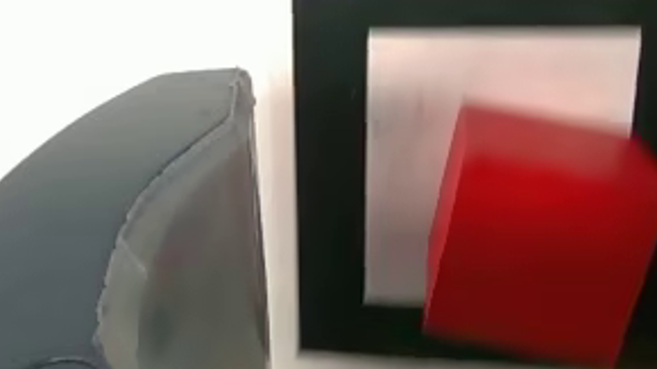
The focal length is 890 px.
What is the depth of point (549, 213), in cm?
17.5
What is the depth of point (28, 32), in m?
0.23
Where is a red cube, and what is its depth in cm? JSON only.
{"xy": [551, 204], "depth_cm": 17.5}
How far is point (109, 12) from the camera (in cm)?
22.2
